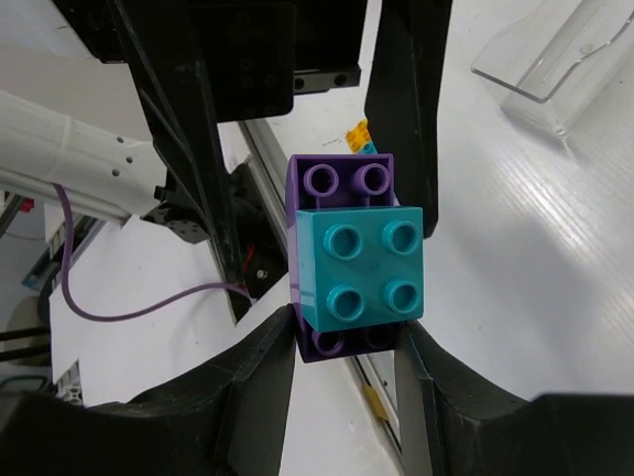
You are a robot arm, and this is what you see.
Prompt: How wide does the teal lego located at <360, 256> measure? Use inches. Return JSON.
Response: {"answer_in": 1.3}

